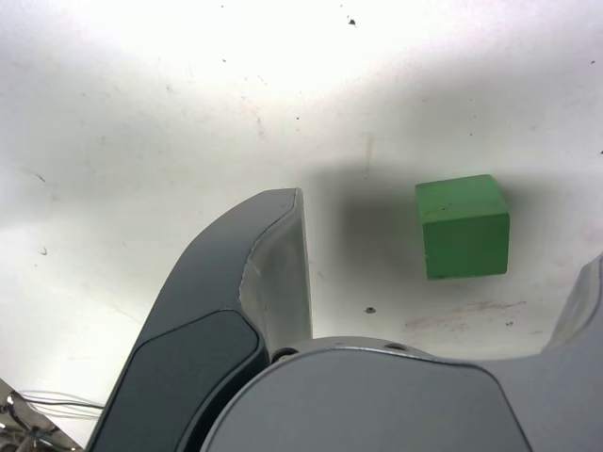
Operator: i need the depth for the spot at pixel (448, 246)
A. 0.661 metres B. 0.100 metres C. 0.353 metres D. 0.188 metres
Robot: D
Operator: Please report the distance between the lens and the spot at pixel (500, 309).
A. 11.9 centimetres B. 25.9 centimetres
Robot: B
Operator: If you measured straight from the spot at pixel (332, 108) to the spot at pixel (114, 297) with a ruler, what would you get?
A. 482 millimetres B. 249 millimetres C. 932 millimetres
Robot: B
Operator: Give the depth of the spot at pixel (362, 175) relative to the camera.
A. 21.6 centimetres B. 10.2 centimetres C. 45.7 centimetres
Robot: A
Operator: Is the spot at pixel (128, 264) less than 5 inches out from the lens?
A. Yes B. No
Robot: B
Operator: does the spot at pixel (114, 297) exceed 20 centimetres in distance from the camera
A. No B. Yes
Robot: B
